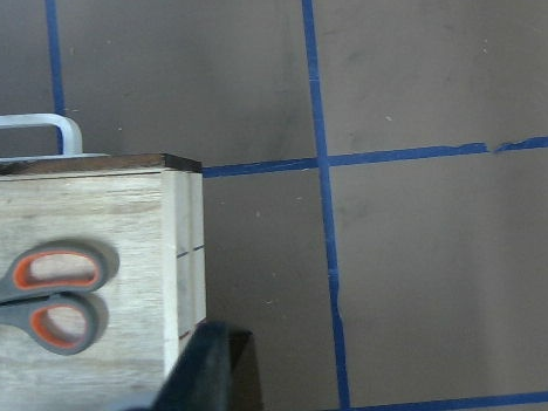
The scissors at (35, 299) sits 13.4 in from the gripper's fingertips.
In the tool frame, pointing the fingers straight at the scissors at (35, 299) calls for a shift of 9.5 in left and 3.5 in down.
